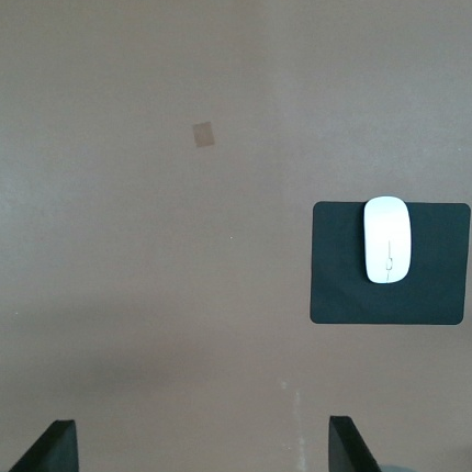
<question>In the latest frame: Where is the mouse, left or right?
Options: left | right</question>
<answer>right</answer>
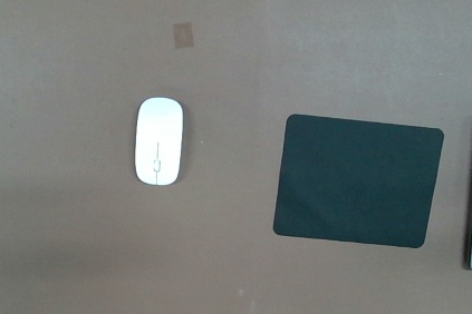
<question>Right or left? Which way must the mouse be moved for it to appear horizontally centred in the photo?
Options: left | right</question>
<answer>right</answer>
